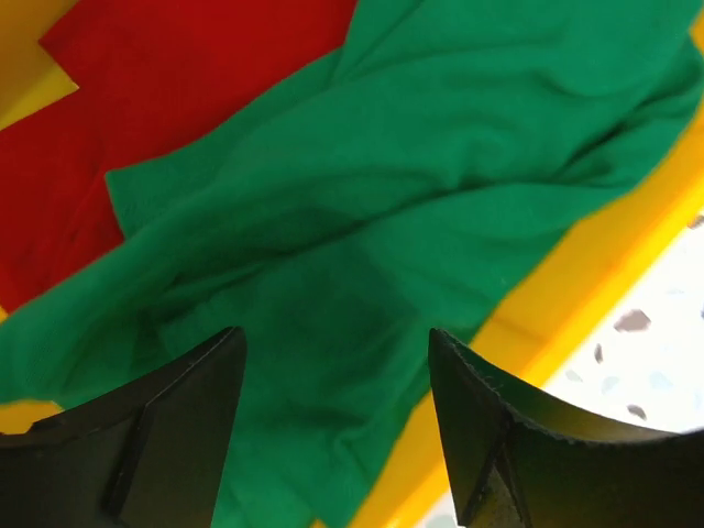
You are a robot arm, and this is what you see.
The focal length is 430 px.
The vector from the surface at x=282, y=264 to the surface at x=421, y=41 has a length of 10.3 centimetres.
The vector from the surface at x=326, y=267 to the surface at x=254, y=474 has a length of 8.9 centimetres.
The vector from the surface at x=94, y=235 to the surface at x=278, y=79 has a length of 9.8 centimetres.
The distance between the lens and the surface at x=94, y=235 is 17.2 centimetres.
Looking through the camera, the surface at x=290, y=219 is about 16.4 centimetres away.
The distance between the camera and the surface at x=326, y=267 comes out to 17.0 centimetres.
